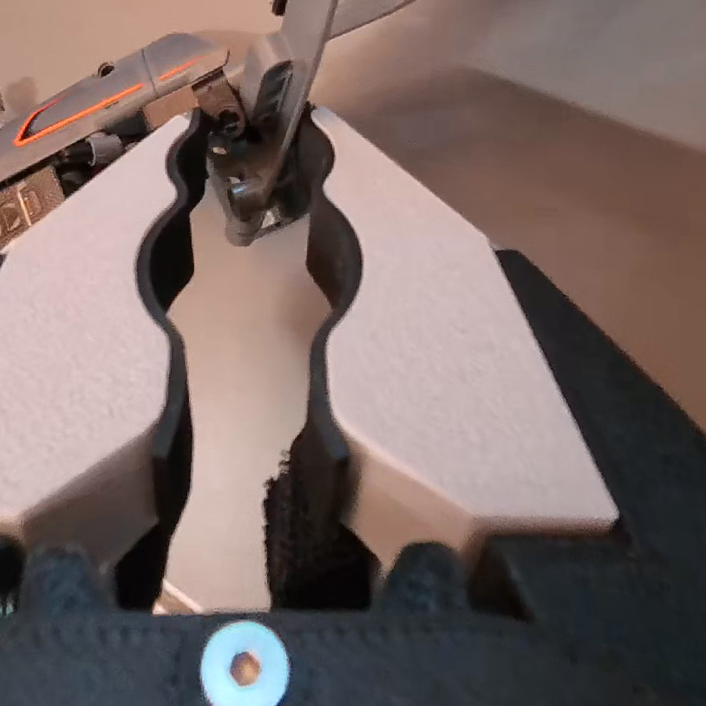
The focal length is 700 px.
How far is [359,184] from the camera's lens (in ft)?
0.346

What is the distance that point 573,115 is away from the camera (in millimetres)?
177

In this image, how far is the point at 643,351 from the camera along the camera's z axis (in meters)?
0.182

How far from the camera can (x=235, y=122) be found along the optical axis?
5.23 inches

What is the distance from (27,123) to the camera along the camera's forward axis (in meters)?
0.171

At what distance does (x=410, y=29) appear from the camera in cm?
17.9

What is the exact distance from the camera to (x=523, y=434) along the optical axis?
77 millimetres

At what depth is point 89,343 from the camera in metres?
0.078
